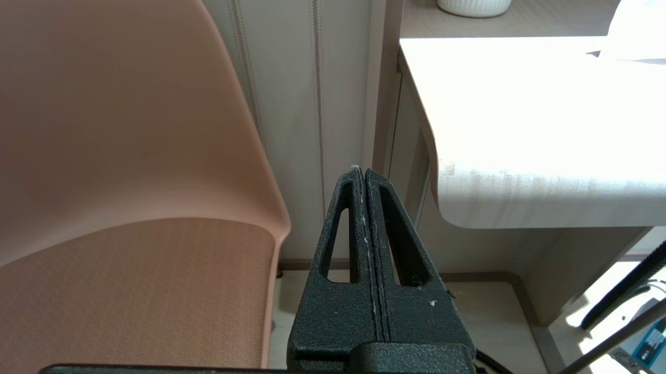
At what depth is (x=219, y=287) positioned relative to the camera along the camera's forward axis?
0.47 m

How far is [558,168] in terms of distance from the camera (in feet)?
0.89

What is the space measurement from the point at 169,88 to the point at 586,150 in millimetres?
456

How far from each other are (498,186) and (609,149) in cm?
10.8

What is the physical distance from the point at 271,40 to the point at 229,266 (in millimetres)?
325

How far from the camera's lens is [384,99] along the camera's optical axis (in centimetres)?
43.7

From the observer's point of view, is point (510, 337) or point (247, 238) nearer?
point (247, 238)

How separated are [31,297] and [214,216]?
26.9 cm

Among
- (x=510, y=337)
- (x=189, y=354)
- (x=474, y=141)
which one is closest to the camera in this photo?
(x=474, y=141)

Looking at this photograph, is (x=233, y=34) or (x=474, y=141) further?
(x=233, y=34)

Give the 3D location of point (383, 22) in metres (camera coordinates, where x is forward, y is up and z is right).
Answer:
(0.385, 0.194, 0.057)

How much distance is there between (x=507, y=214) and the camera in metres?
0.27

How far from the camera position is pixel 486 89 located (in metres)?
0.33

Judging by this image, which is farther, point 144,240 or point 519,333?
point 519,333

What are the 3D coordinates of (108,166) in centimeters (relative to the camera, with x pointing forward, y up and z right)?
(50.7, 3.8, -33.7)

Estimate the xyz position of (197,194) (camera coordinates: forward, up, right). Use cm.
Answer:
(54.0, -0.4, -21.6)

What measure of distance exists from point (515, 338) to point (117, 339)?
0.89 meters

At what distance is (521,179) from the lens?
26.4cm

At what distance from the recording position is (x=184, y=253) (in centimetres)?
51.9

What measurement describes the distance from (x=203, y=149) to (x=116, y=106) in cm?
12.3

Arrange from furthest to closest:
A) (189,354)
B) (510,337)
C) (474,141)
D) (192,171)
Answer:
(510,337) → (192,171) → (189,354) → (474,141)

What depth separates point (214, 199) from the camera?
548 millimetres

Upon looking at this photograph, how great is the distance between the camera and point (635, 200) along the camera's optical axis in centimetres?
26.9
